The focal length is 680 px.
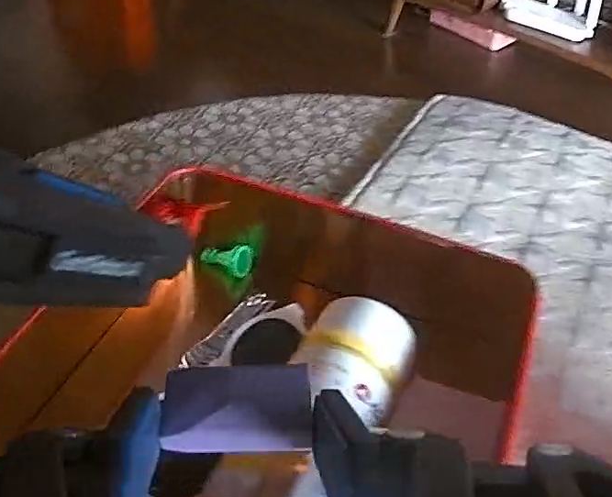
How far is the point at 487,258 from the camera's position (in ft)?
0.97

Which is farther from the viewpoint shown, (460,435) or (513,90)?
(513,90)

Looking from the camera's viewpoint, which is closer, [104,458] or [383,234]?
[104,458]

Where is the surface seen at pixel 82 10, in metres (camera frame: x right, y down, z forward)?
(-0.666, -0.723, 1.904)

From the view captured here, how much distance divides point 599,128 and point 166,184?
149.5cm

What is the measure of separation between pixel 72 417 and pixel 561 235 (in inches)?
11.99

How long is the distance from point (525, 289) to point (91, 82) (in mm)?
1500

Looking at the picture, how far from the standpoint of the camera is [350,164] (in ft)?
1.52

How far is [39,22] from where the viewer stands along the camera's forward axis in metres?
1.84

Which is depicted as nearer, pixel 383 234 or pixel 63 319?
pixel 63 319

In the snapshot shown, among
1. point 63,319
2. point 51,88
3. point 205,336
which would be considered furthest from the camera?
point 51,88

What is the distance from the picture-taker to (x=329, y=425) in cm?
12.1

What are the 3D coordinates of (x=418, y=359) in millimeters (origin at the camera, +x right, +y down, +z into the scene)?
(54, 52, 318)

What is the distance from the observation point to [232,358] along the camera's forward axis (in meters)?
0.28

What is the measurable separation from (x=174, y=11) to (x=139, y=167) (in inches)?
63.55

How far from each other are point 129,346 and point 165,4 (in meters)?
1.83

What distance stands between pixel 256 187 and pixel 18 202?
21.3cm

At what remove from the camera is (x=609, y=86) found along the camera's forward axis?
5.725 feet

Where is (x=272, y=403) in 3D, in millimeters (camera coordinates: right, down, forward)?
(-7, 31, 135)

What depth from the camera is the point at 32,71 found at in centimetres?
161.5

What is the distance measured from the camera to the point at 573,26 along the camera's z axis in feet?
5.14

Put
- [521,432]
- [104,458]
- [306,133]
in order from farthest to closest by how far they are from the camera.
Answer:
[306,133] > [521,432] > [104,458]

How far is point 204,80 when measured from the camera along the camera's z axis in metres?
1.60
